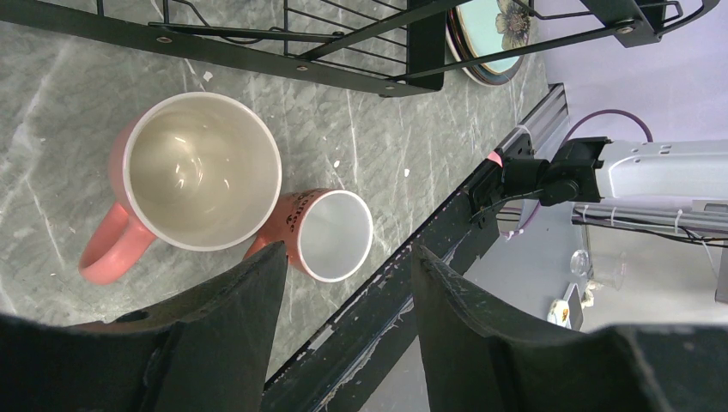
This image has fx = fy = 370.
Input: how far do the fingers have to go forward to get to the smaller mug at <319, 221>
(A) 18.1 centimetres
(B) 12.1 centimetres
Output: B
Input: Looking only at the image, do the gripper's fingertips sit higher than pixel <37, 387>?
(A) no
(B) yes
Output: B
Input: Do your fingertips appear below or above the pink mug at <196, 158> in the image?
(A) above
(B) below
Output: B
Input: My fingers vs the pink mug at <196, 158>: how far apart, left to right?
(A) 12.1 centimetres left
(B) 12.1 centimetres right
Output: A
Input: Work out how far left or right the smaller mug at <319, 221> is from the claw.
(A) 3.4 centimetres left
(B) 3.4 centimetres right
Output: A
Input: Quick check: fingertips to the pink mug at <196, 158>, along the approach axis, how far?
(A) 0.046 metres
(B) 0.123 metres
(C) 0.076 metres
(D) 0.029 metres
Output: B
